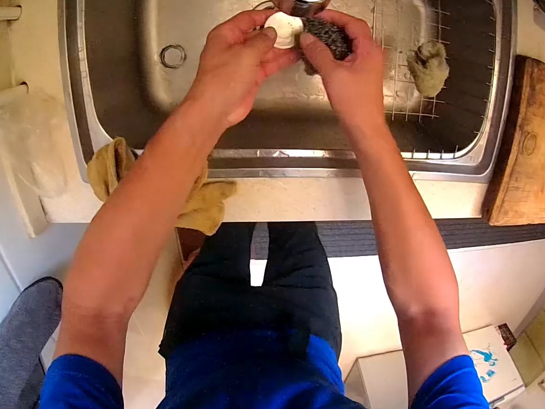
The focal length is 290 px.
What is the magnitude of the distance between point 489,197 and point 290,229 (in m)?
0.430

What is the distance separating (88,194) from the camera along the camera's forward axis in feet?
1.294

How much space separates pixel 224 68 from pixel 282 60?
9.1 cm

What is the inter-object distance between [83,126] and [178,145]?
21.0cm

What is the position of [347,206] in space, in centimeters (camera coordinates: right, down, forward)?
(11.3, 0.2, 42.9)

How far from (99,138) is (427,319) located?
490 mm

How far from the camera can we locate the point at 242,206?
416mm

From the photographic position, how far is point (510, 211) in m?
0.415

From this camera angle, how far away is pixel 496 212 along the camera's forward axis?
41.2 cm

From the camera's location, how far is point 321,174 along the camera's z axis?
1.302 feet

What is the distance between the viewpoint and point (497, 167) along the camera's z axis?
391mm

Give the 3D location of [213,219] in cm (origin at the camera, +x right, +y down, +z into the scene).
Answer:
(-8.4, 2.1, 41.0)

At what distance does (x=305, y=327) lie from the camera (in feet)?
1.541

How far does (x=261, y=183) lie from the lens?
40.1 centimetres

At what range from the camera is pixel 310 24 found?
0.270 m

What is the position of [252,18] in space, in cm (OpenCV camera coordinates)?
(-2.0, -19.8, 26.4)
